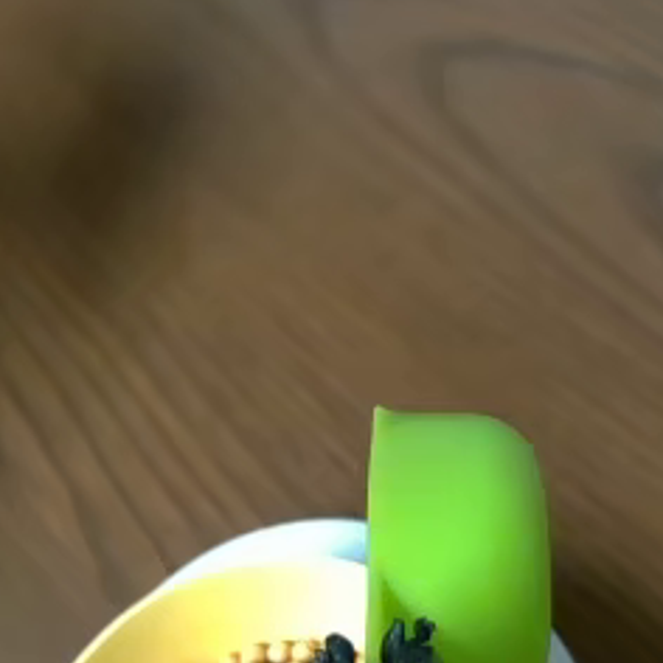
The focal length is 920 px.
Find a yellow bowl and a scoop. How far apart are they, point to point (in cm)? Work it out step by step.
Yellow bowl: at (237, 608), depth ≈ 22.5 cm
Scoop: at (456, 504), depth ≈ 11.5 cm
Gap in the image plane ≈ 5.5 cm
Depth gap = 22.5 − 11.5 = 11.0 cm
Distance = √(gap in the image plane² + depth gap²) = √(5.5² + 11.0²) = 12.3 cm
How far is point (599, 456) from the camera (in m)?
0.296
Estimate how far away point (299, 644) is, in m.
0.238
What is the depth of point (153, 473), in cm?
33.1
